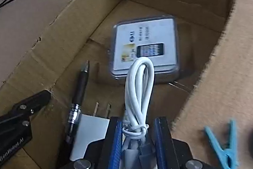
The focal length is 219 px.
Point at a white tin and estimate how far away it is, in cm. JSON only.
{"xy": [145, 46], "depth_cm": 22.0}
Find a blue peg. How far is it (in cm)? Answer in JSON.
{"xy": [233, 149], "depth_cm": 17.3}
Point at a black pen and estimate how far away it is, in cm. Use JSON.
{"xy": [77, 97], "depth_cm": 22.8}
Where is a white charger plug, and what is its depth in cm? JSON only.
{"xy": [89, 133], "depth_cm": 19.1}
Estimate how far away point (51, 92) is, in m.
0.258
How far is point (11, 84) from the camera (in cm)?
21.2
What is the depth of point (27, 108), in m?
0.207
